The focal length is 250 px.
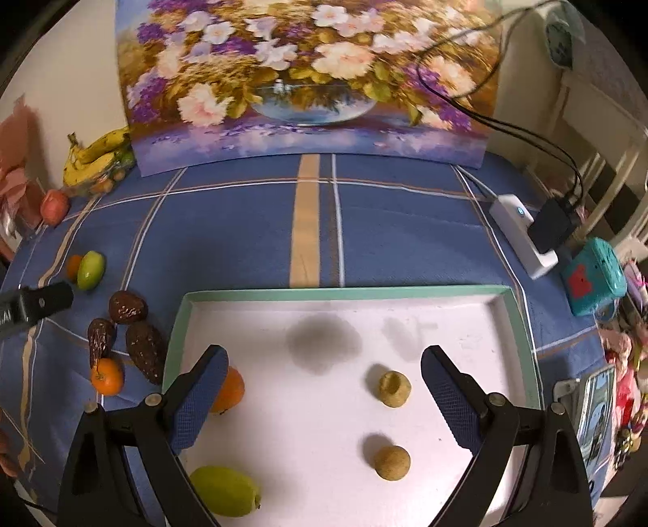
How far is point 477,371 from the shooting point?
172mm

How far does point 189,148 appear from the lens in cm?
30.4

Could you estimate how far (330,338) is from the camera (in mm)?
191

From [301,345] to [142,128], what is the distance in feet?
1.322

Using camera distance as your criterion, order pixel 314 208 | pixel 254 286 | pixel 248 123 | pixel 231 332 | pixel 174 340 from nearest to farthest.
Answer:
pixel 174 340, pixel 231 332, pixel 254 286, pixel 314 208, pixel 248 123

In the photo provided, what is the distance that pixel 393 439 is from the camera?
5.85 inches

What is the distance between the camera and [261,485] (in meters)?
0.129

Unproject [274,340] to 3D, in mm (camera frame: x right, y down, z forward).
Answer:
(-38, 49, 190)

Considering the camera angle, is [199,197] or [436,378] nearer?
[436,378]

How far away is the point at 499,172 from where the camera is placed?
339 millimetres

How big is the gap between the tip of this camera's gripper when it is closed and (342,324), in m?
0.069

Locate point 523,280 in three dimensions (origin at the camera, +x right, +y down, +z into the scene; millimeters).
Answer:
(235, 3, 222)

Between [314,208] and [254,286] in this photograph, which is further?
[314,208]

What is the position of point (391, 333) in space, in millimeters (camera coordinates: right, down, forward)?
(55, 45, 192)

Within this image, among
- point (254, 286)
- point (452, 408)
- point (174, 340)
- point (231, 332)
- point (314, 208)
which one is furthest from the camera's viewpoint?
point (314, 208)

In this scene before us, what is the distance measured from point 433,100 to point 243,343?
0.377 metres

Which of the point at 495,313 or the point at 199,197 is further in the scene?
the point at 199,197

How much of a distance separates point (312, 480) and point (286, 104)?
40.2 cm

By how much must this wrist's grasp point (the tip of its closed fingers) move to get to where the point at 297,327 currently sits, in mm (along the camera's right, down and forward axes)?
(-22, 3, 66)

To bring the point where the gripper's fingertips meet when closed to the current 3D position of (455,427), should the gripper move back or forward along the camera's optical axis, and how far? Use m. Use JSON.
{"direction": "back", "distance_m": 0.059}

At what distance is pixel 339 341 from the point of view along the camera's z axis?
19.0 centimetres

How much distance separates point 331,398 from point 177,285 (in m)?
0.176

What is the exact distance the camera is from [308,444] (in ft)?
0.487

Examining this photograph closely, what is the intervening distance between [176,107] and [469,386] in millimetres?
431

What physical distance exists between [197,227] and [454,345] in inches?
11.22

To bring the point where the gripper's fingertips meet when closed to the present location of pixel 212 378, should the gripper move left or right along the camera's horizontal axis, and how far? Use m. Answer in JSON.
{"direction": "left", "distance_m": 0.046}

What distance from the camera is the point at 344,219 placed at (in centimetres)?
25.1
